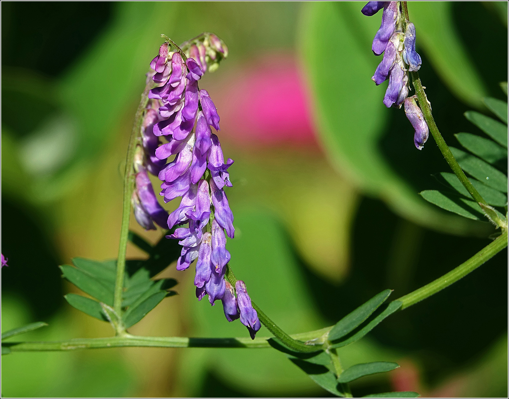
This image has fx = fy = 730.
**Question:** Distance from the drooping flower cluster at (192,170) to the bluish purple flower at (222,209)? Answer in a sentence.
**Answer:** The distance separating the bluish purple flower at (222,209) and the drooping flower cluster at (192,170) is roughly 0.3 inches.

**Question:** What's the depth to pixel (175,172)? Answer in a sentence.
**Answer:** The camera is separated from pixel (175,172) by 5.2 inches.

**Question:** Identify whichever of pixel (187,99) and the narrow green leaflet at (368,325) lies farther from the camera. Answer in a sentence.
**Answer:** Checking pixel (187,99) against the narrow green leaflet at (368,325), the farther from the camera turns out to be the narrow green leaflet at (368,325).

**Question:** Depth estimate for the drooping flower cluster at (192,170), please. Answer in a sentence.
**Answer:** From the lens, the drooping flower cluster at (192,170) is about 5.1 inches away.

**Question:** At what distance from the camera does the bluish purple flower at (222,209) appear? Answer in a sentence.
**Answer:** Measured from the camera, the bluish purple flower at (222,209) is 5.1 inches away.

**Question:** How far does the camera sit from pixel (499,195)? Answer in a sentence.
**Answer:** The estimated depth of pixel (499,195) from the camera is 6.4 inches.

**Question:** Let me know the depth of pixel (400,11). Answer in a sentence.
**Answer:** The image puts pixel (400,11) at a depth of 5.1 inches.

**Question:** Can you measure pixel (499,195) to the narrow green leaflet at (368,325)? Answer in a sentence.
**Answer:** In the real scene, pixel (499,195) and the narrow green leaflet at (368,325) are separated by 1.7 inches, point to point.

